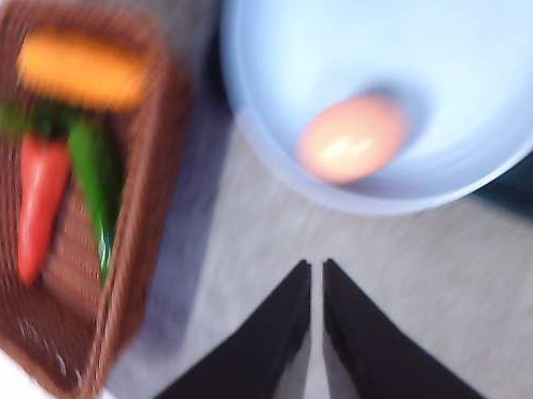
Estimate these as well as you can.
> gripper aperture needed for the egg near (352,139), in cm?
4.0
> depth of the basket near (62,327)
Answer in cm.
41.9
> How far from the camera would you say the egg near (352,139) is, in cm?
24.4
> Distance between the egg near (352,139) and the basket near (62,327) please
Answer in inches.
13.0
